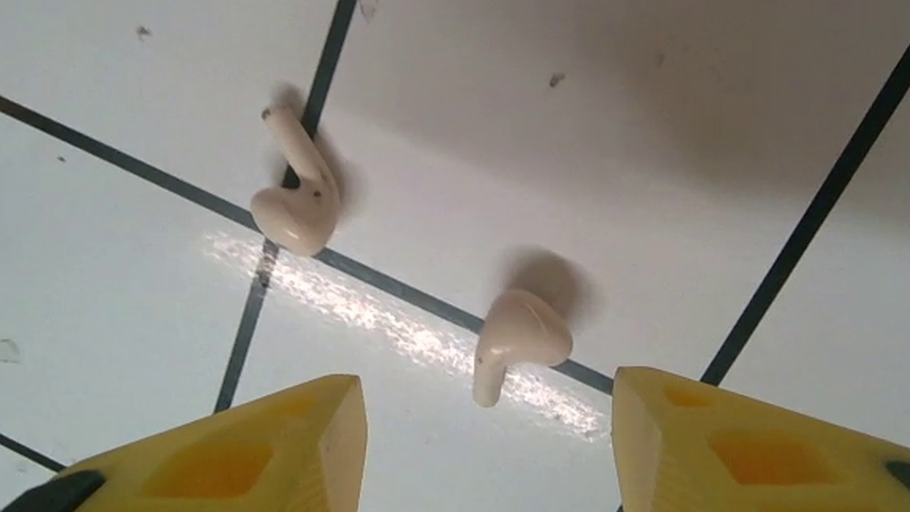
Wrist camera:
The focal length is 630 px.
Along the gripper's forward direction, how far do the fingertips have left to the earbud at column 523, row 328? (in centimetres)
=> 3.1 centimetres.
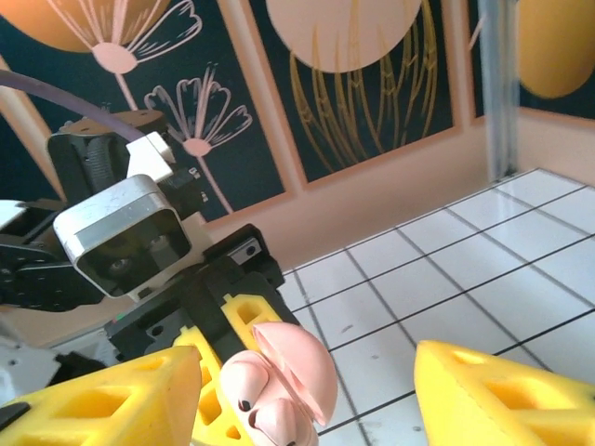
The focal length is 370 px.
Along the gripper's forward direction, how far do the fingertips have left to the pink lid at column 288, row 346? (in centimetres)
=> 3.4 centimetres.
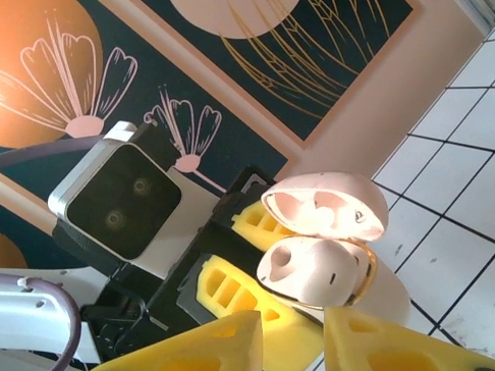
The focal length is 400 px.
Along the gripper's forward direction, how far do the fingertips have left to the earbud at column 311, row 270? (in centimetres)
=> 2.3 centimetres.
